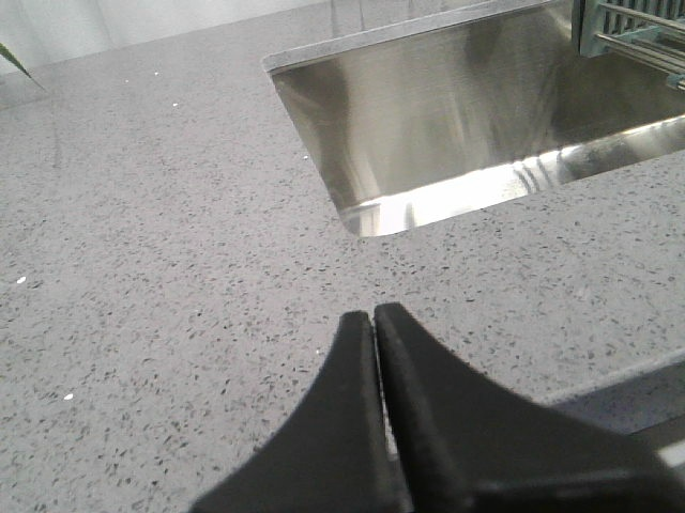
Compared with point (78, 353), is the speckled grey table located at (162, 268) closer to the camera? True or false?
False.

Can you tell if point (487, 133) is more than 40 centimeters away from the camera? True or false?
True.

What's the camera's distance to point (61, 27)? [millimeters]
Around 631 millimeters.

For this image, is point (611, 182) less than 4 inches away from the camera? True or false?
False.

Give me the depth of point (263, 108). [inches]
Around 16.6 inches.

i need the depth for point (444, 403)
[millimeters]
Around 74 millimeters.

